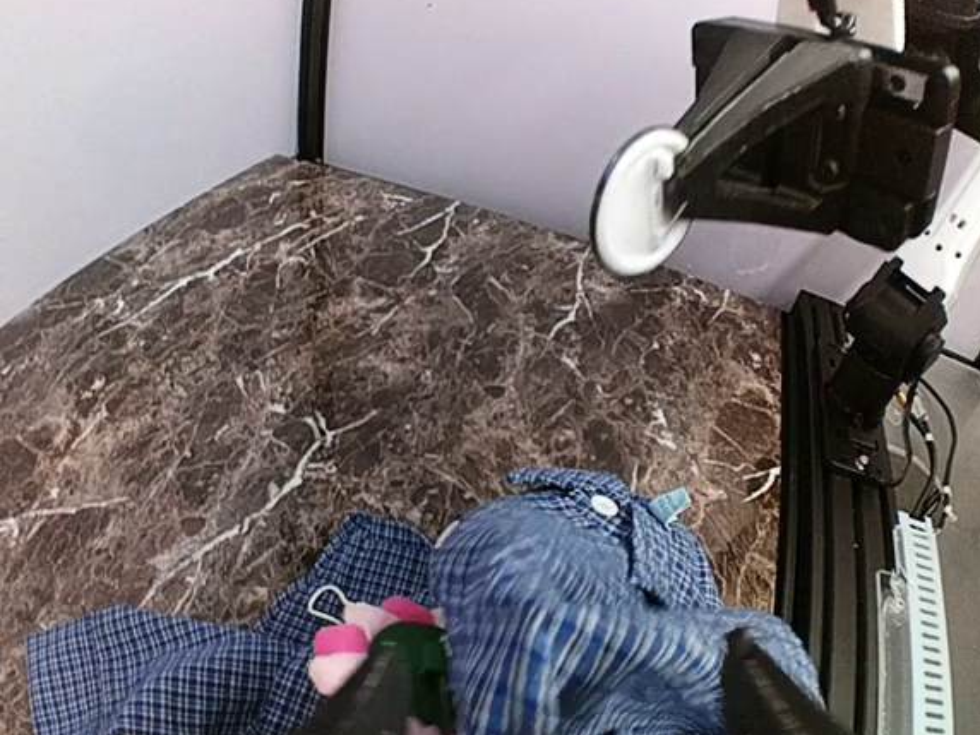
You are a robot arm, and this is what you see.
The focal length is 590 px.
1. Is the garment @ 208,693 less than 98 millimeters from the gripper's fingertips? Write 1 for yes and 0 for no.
0
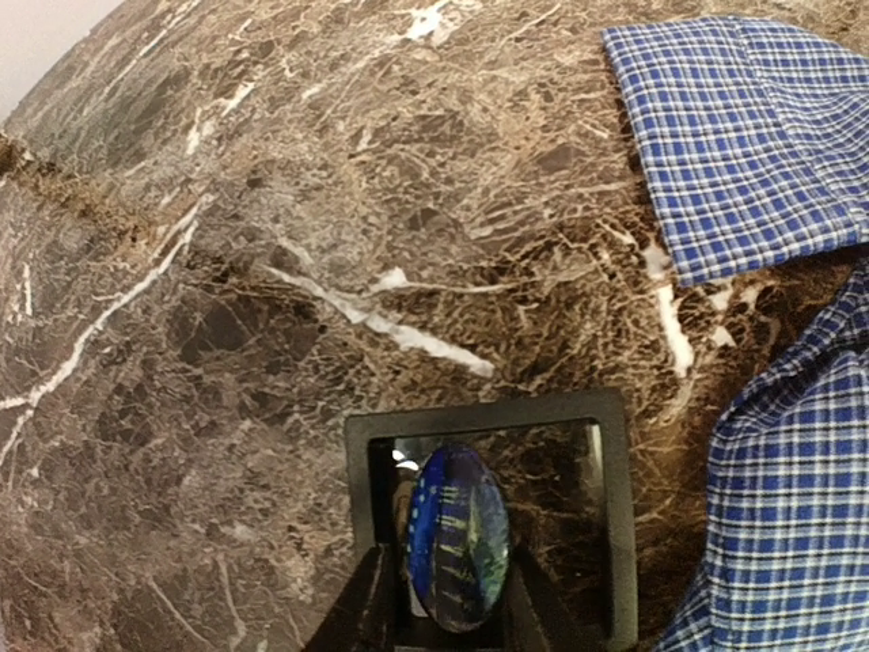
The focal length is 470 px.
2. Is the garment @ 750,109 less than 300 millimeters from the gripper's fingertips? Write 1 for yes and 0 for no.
1
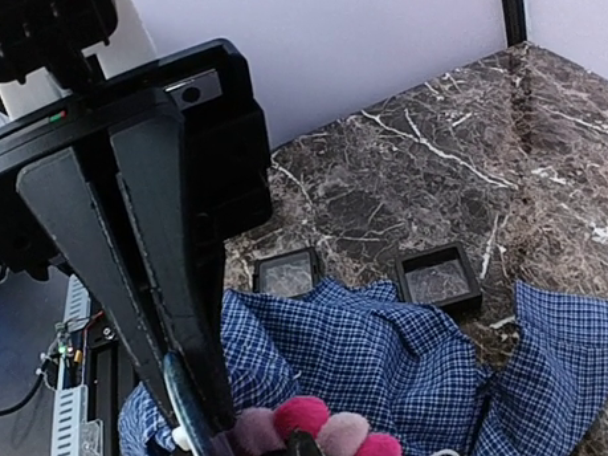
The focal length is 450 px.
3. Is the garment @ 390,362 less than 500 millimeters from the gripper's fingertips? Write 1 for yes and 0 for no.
1
